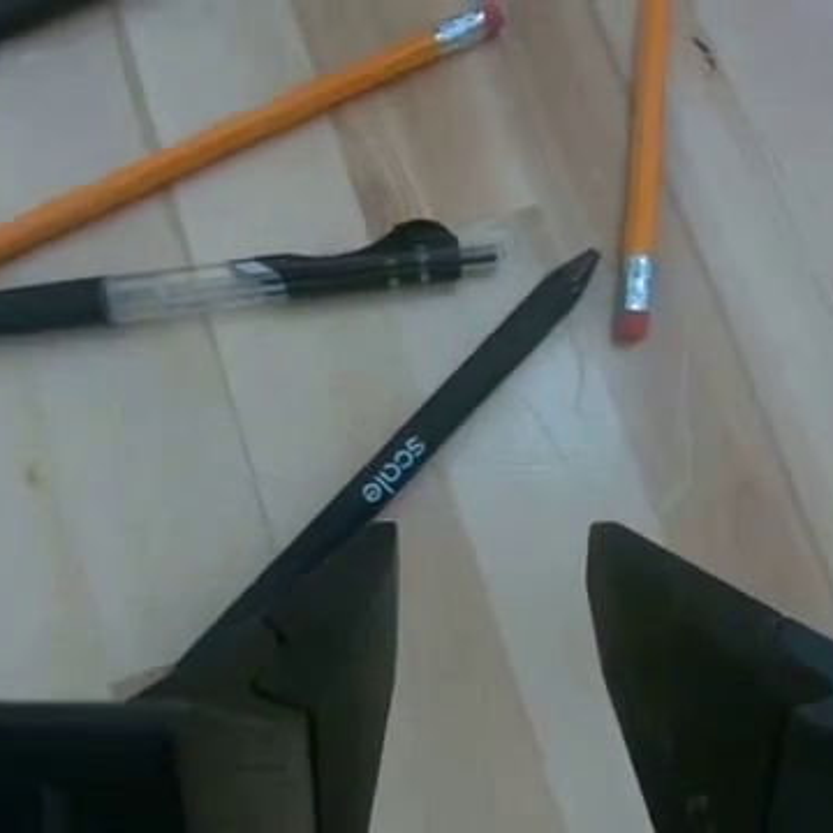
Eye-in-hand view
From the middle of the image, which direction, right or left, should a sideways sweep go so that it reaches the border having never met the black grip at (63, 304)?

right

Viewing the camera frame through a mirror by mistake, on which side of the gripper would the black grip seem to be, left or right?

right

